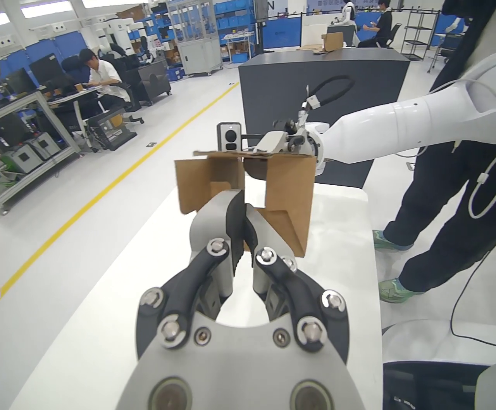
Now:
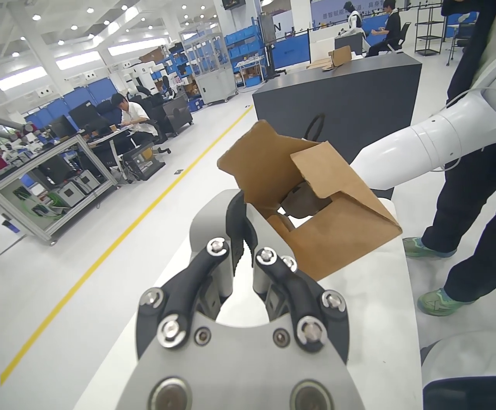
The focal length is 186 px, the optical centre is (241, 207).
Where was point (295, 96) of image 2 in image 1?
[283, 75]
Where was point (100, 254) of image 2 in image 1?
[58, 228]
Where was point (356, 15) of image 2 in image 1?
[351, 7]
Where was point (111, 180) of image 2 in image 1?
[74, 147]
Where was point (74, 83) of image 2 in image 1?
[40, 34]
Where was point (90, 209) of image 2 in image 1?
[48, 177]
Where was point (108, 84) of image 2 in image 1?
[78, 39]
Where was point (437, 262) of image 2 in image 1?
[395, 254]
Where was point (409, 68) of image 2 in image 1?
[397, 64]
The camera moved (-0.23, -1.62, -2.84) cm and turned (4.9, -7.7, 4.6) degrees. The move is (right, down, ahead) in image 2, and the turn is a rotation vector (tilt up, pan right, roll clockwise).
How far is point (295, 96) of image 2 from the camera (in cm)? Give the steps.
Match in image 1: (283, 75)
Lens distortion: small
Corrected for the turn = (283, 75) rotated by (-4.9, 7.7, -4.6) degrees = (297, 90)
Parallax in y = 90 - 96 = -6 px, too small to triangulate
Estimated depth ~ 89.3 cm
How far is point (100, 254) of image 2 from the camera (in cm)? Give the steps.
Match in image 1: (58, 228)
Lens distortion: too large to triangulate
Estimated depth ~ 175.5 cm
